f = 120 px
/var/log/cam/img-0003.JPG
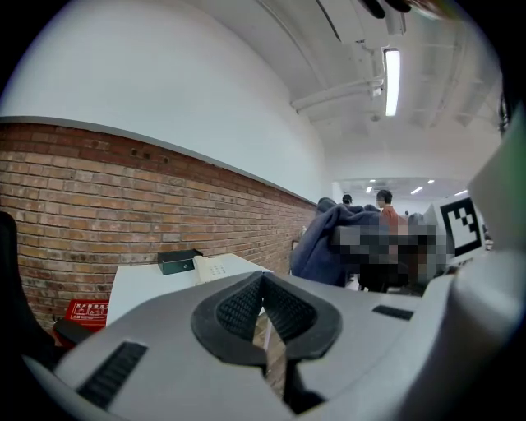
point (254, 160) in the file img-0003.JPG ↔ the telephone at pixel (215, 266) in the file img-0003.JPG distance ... 83.7 cm
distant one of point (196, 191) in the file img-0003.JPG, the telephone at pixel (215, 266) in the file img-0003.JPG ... point (196, 191) in the file img-0003.JPG
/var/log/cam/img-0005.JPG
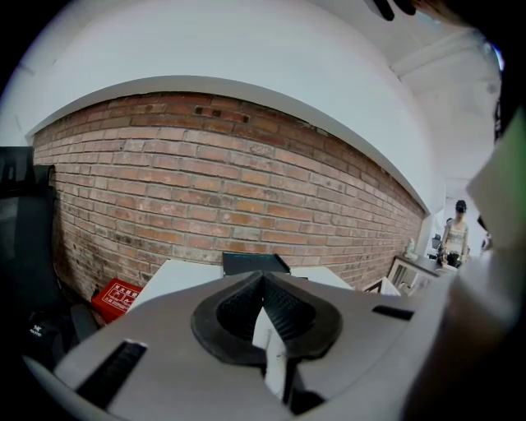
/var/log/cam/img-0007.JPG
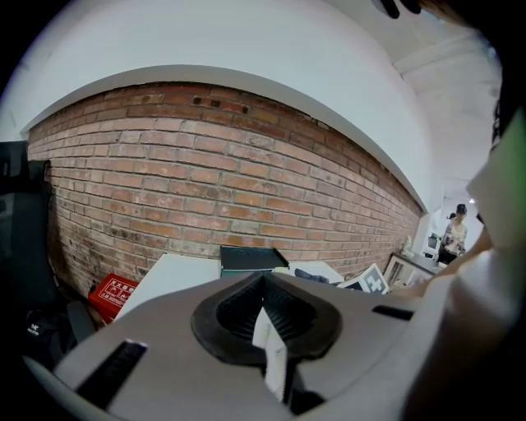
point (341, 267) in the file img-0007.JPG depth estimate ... 71.6 cm
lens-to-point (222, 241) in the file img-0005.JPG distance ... 48.9 cm
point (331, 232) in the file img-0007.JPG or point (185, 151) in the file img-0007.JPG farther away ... point (331, 232) in the file img-0007.JPG
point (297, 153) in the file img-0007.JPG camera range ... 49.8 cm
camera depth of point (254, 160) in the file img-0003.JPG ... 100.2 cm
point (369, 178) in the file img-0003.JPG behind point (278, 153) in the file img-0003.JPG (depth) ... 102.6 cm
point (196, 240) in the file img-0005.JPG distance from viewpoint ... 46.2 cm
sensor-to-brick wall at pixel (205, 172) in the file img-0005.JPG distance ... 43.8 cm
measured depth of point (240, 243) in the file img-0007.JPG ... 50.8 cm
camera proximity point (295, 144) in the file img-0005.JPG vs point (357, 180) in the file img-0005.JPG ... point (295, 144) in the file img-0005.JPG
